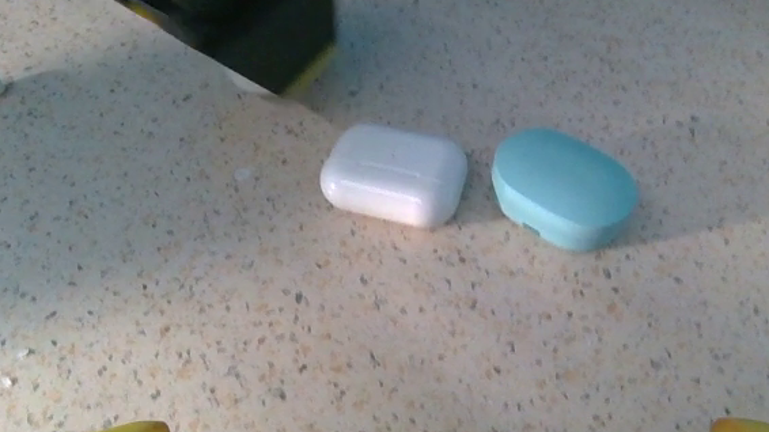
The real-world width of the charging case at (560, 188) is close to 5.8 centimeters.
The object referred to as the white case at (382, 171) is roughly 5.7 centimeters long.
